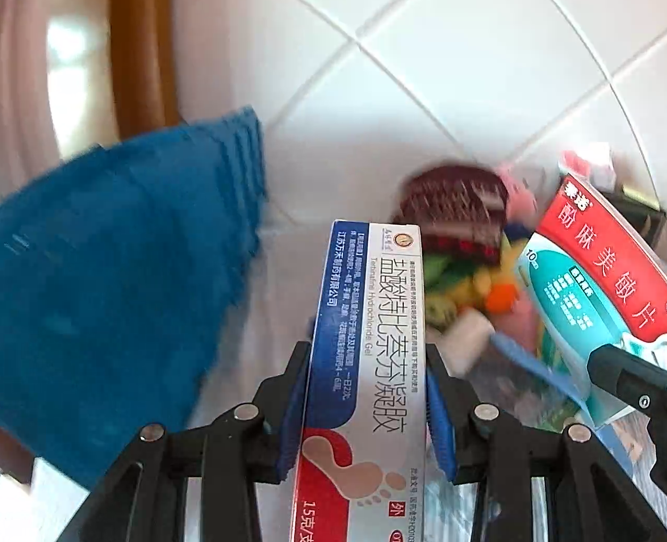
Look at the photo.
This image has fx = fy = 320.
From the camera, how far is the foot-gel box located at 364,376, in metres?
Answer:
0.104 m.
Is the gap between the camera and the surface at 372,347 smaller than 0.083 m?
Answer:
no
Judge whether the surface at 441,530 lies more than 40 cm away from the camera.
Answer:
no
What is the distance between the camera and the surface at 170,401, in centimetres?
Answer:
27.5 cm.
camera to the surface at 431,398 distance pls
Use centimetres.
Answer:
It's about 9.3 cm away.
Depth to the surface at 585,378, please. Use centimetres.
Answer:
Approximately 10.9 cm.
